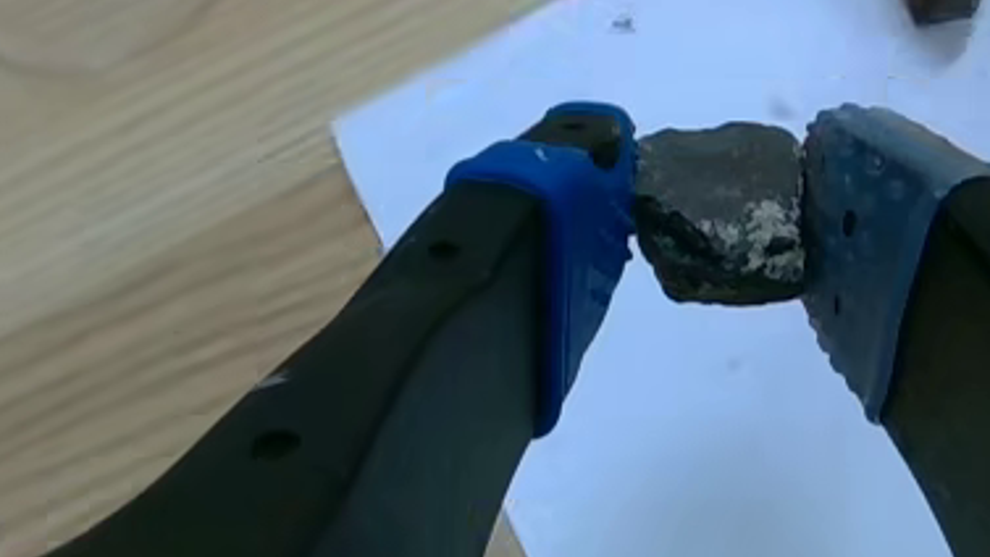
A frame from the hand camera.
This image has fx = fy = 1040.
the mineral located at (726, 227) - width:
2.2 cm
